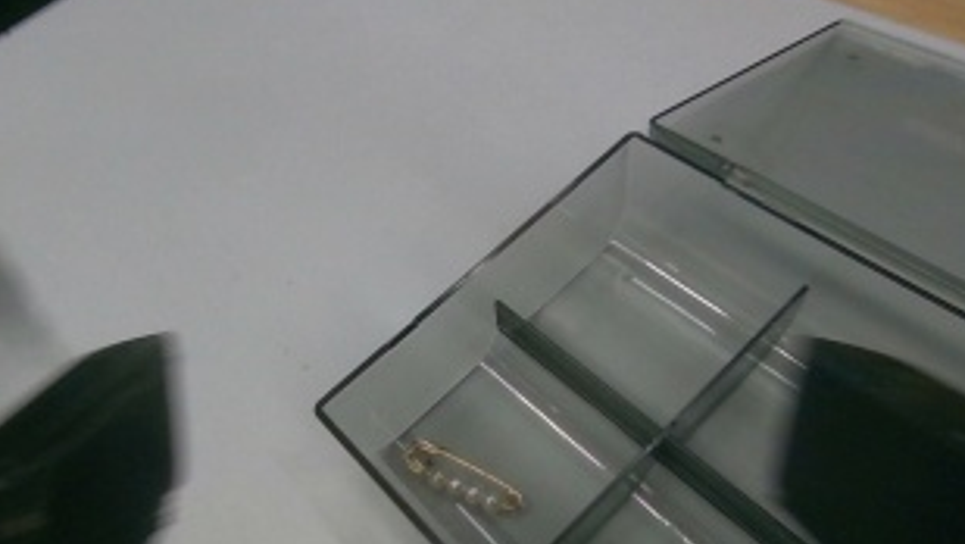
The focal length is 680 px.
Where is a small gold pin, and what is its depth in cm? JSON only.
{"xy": [435, 464], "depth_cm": 20.4}
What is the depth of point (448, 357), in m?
0.205
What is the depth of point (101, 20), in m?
0.375
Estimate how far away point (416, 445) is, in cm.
20.9
